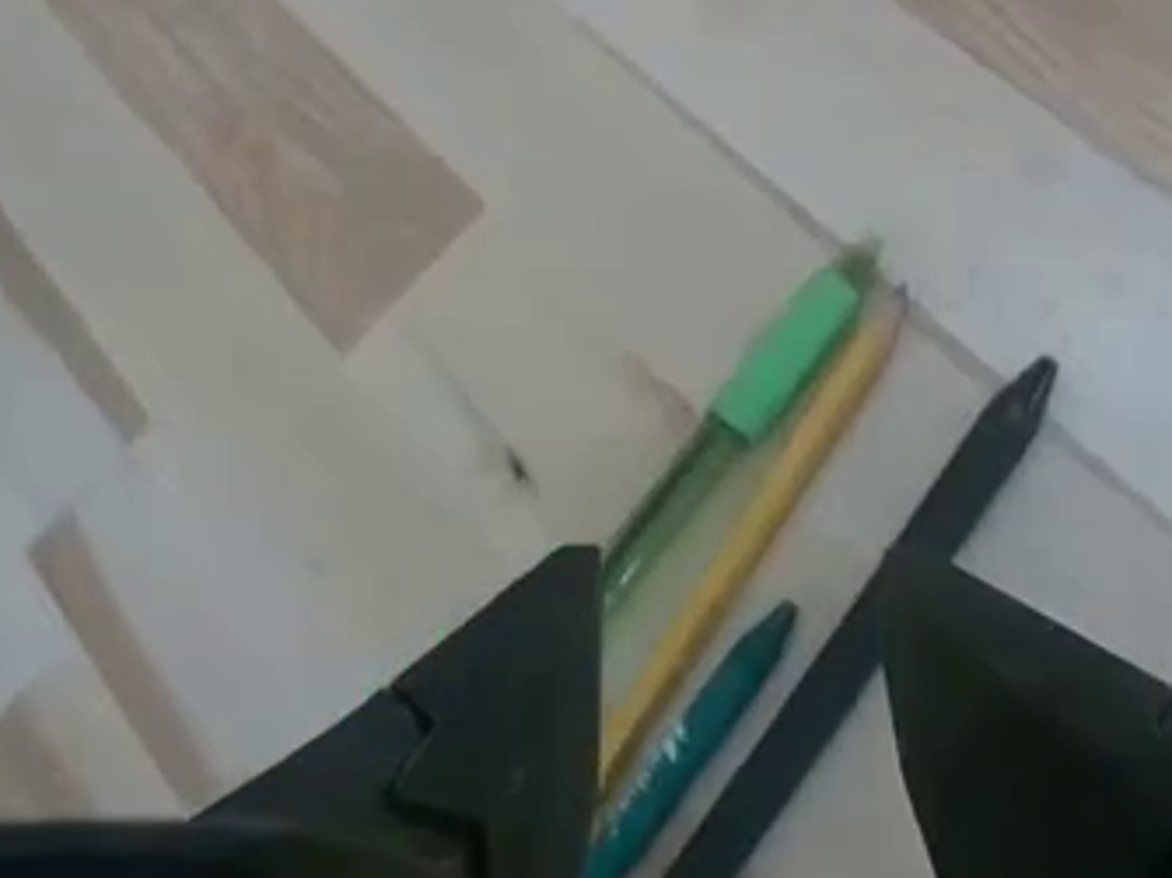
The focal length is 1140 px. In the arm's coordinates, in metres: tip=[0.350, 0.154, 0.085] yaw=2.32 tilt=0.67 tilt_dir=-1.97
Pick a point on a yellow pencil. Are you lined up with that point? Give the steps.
Yellow pencil: at (746, 536)
Spot straight below the gripper: (874, 633)
Gap right in the picture ≈ -0.023 m
Gap up in the picture ≈ 0.018 m
Picture right, in the arm's axes = (cos(yaw), sin(yaw)) = (cos(2.32), sin(2.32)) = (-0.681, 0.732)
Picture up, in the arm's axes = (-sin(yaw), cos(yaw)) = (-0.732, -0.681)
Move = gap right × picture right + gap up × picture up = -0.023 × (-0.681, 0.732) + 0.018 × (-0.732, -0.681) = (0.002, -0.029) m
Target = tip + move = (0.350, 0.154) + (0.002, -0.029) = (0.352, 0.125) m
Length of the move = √(0.002² + (-0.029)²) = 0.029 m
Lined up (within 0.02 m)? 0.029 ≥ 0.02, so no
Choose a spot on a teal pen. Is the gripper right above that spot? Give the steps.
Teal pen: at (687, 722)
Spot straight below the gripper: (874, 633)
Gap right in the picture ≈ -0.033 m
Gap up in the picture ≈ -0.015 m
Picture right, in the arm's axes = (cos(yaw), sin(yaw)) = (cos(2.32), sin(2.32)) = (-0.681, 0.732)
Picture up, in the arm's axes = (-sin(yaw), cos(yaw)) = (-0.732, -0.681)
Move = gap right × picture right + gap up × picture up = -0.033 × (-0.681, 0.732) + (-0.015) × (-0.732, -0.681) = (0.033, -0.014) m
Target = tip + move = (0.350, 0.154) + (0.033, -0.014) = (0.383, 0.140) m
Length of the move = √(0.033² + (-0.014)²) = 0.036 m
Lined up (within 0.02 m)? 0.036 ≥ 0.02, so no
